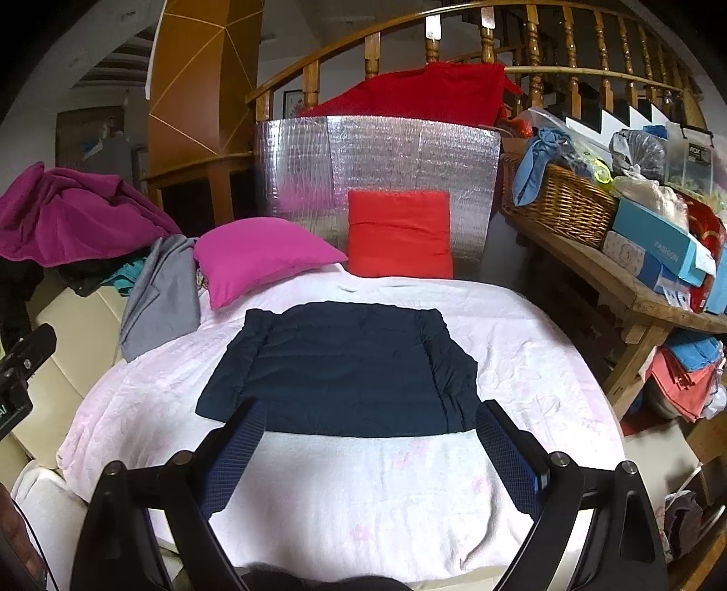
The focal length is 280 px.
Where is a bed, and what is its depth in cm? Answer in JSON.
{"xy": [373, 491], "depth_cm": 34.9}
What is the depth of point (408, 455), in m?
0.397
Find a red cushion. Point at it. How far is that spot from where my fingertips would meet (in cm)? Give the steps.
Where the fingertips would meet: at (370, 397), depth: about 12.9 cm
Red cushion: at (400, 234), depth: about 98.8 cm
Forward = object depth - fingertip depth = 98.8 - 12.9 = 85.9 cm
Right of the fingertips: about 11.8 cm
Down from the fingertips: about -35.1 cm
Total distance = sqrt(forward^2 + right^2 + down^2) = sqrt(85.9^2 + 11.8^2 + (-35.1)^2) = 93.5 cm
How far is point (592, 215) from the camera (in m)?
0.601
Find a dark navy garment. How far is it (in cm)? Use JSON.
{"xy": [341, 368], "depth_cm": 47.0}
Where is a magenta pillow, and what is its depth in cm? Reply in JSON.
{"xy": [261, 252], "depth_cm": 67.9}
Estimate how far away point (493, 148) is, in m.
0.866
